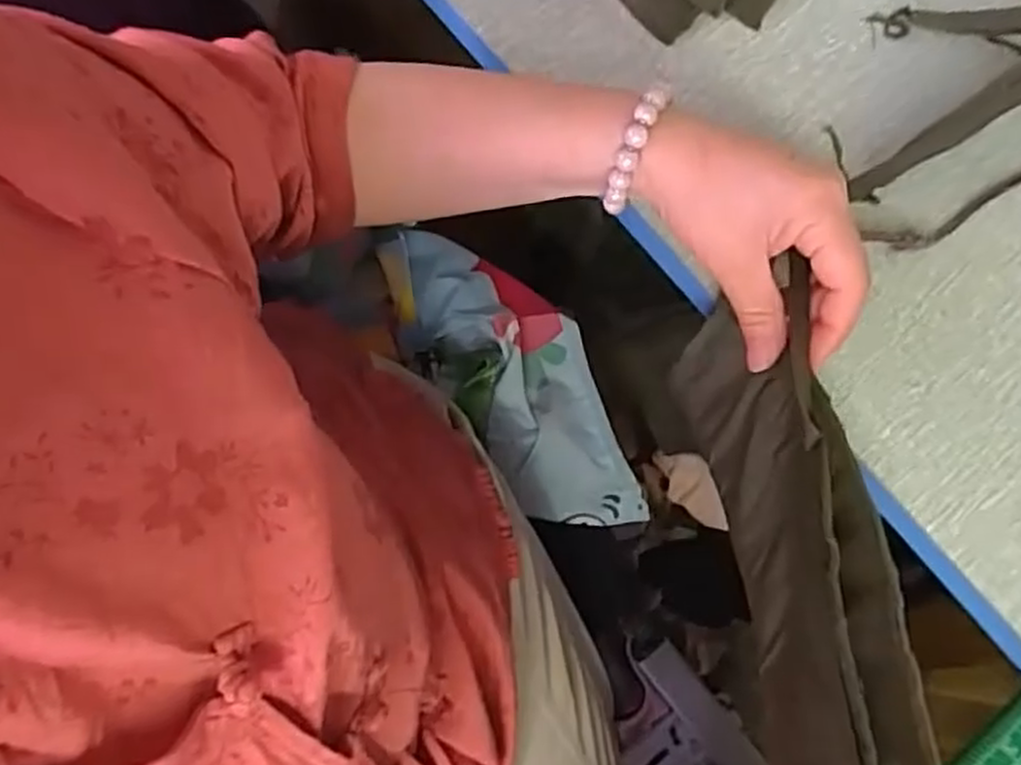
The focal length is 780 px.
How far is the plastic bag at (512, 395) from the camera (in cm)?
64.8
